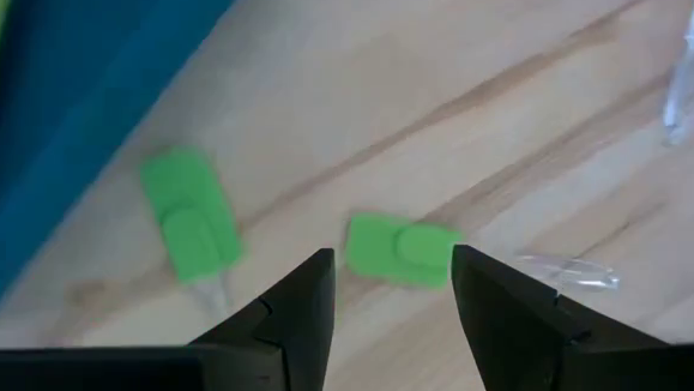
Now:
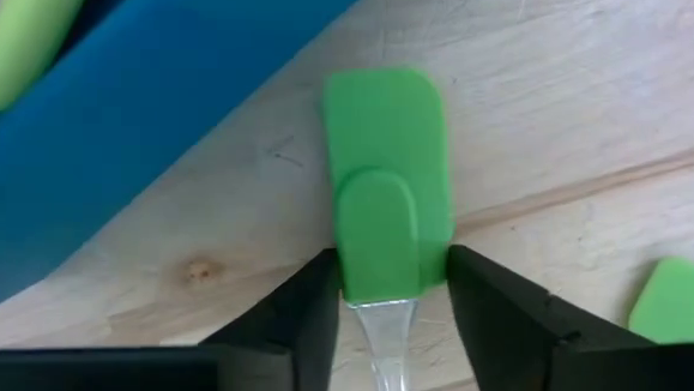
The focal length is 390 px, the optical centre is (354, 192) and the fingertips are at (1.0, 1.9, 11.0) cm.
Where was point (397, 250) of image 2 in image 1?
[202, 250]
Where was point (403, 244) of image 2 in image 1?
[204, 247]
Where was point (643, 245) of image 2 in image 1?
[347, 208]
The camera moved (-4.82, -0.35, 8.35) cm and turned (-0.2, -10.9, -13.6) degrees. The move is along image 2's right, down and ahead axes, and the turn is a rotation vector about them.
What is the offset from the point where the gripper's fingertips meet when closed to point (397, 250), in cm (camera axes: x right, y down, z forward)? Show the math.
In image 1: (202, 250)
Lens distortion: small
Without the rotation = (202, 250) rotated by (0.2, 10.9, 13.6) degrees = (273, 219)
Shift in x = 273 - 397 = -124 px
Pixels from centre = 273 - 354 = -81 px
Depth = (focal length * move right - pixels from centre * move ahead) / shift = (390 * (-4.82) - (-81) * 8.35) / (-124) = (-1879.8 - (-676.35)) / (-124) = -1203.45 / (-124) = 9.7 cm
Right of the camera = (x - centre x) * depth / focal length = (397 - 354) * 9.7 / 390 = 1.1 cm
Down from the camera = (y - centre y) * depth / focal length = (250 - 192) * 9.7 / 390 = 1.4 cm
From the fingertips = (right, down, depth) - fingertips = (1.1, 1.4, 9.7) - (1.0, 1.9, 11.0) = (0.1, -0.5, -1.3) cm
Between the fingers? yes
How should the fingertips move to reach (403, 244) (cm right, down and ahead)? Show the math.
In image 1: (204, 247)
Lens distortion: small
Without the rotation = (204, 247) rotated by (0.2, 10.9, 13.6) degrees = (276, 216)
Shift in x = 276 - 403 = -127 px
Pixels from centre = 276 - 354 = -78 px
Depth = (focal length * move right - pixels from centre * move ahead) / shift = (390 * (-4.82) - (-78) * 8.35) / (-127) = (-1879.8 - (-651.3)) / (-127) = -1228.5 / (-127) = 9.7 cm
Right of the camera = (x - centre x) * depth / focal length = (403 - 354) * 9.7 / 390 = 1.2 cm
Down from the camera = (y - centre y) * depth / focal length = (244 - 192) * 9.7 / 390 = 1.3 cm
From the fingertips = (right, down, depth) - fingertips = (1.2, 1.3, 9.7) - (1.0, 1.9, 11.0) = (0.2, -0.6, -1.3) cm
Between the fingers? maybe
